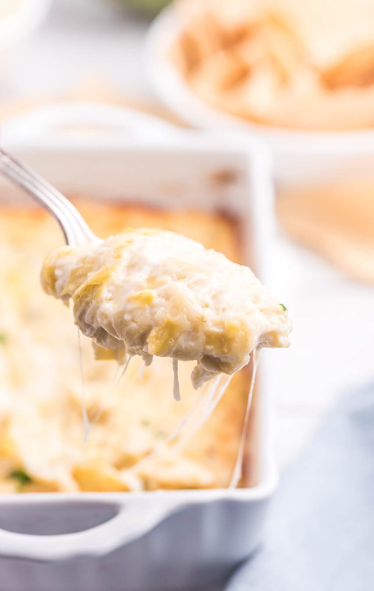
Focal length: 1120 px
Sanity check: how long is the scoop of artichoke dip located at (x=165, y=300) really?
Answer:
3 in.
